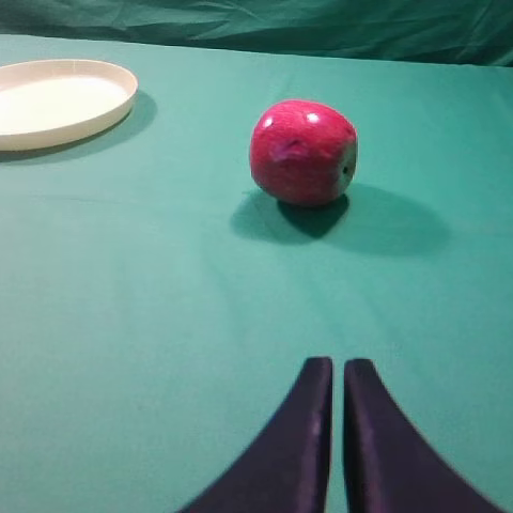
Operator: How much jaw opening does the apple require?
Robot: Looks like 3.1 in.
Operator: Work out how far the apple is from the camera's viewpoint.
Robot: Around 14.3 in.
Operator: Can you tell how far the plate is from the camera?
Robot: I'd say 21.6 in.
